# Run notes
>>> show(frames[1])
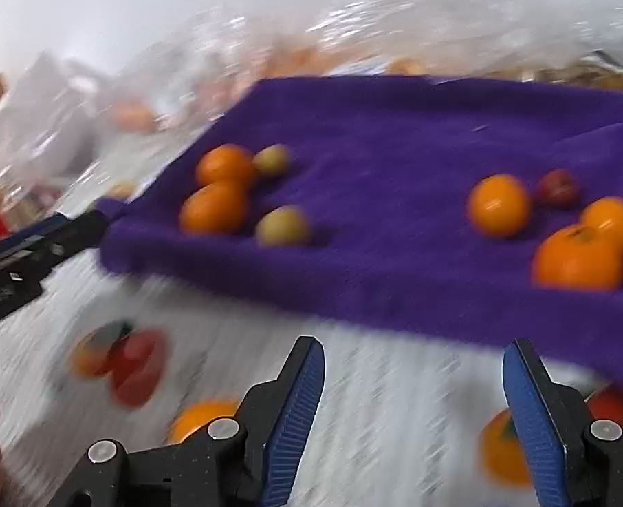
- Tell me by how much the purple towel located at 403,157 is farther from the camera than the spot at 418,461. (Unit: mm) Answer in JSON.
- {"estimate_mm": 140}
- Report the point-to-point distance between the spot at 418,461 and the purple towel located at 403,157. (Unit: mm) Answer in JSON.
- {"estimate_mm": 207}
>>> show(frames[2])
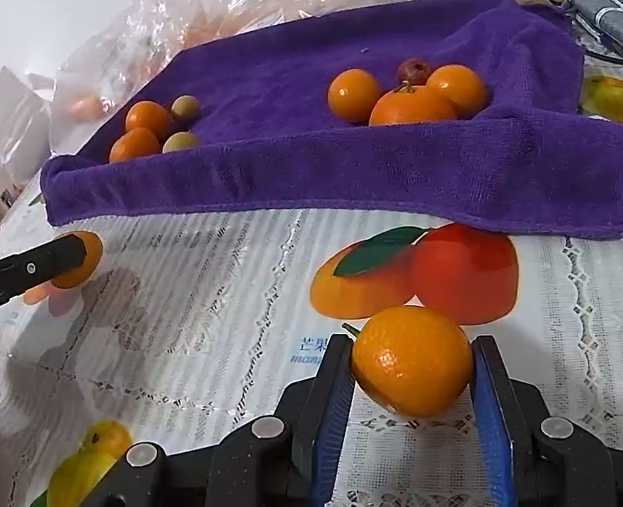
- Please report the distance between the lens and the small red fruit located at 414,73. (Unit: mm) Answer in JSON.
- {"estimate_mm": 234}
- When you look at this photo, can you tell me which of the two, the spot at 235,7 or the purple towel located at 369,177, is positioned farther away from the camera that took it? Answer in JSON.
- {"estimate": "spot at 235,7"}
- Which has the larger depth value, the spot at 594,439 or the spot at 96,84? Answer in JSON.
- {"estimate": "spot at 96,84"}
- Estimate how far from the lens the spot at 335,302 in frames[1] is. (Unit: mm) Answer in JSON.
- {"estimate_mm": 199}
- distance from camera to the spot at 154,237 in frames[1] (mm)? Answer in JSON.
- {"estimate_mm": 241}
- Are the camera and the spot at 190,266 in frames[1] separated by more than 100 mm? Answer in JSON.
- {"estimate": true}
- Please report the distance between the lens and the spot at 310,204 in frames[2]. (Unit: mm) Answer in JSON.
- {"estimate_mm": 208}
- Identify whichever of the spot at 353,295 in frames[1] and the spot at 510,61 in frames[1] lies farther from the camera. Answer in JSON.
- {"estimate": "spot at 510,61 in frames[1]"}
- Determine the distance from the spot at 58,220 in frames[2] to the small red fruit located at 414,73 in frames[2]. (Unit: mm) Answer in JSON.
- {"estimate_mm": 299}
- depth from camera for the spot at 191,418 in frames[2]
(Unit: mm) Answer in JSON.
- {"estimate_mm": 153}
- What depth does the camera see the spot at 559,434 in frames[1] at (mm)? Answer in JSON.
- {"estimate_mm": 66}
